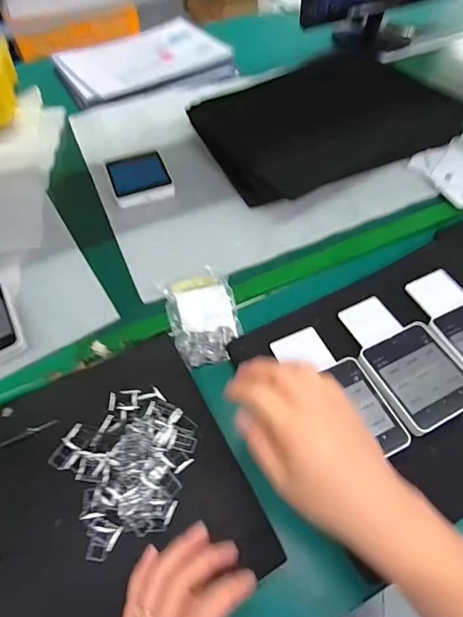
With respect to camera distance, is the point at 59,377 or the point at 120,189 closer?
the point at 59,377

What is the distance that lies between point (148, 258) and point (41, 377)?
0.183 meters

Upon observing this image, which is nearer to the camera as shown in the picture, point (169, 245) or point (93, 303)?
point (93, 303)

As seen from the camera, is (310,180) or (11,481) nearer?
(11,481)

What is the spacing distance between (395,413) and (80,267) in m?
0.393

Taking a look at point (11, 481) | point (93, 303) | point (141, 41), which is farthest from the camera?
point (141, 41)

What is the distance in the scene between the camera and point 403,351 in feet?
1.276

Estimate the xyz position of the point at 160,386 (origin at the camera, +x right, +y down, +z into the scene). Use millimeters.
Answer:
(-73, 80, 391)

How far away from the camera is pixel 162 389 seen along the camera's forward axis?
38.9 centimetres

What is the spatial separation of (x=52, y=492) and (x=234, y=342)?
0.723 feet

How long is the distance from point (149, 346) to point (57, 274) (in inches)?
5.97

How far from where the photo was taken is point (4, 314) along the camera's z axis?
41.3cm

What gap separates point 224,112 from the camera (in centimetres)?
52.3

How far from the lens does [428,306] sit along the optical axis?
42.4cm

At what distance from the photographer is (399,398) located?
1.187 feet

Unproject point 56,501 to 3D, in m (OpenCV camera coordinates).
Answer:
(-0.152, 0.168, 0.331)

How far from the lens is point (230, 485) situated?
34.4cm

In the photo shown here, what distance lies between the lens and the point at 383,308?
42.7 centimetres

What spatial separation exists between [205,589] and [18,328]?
31.0 centimetres

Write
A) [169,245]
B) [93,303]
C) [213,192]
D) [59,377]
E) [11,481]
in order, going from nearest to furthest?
[11,481] < [59,377] < [93,303] < [169,245] < [213,192]

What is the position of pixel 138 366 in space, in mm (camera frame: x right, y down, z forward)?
(-99, 61, 404)

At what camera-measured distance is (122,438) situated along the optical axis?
35.7 centimetres

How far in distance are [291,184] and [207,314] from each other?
0.754ft
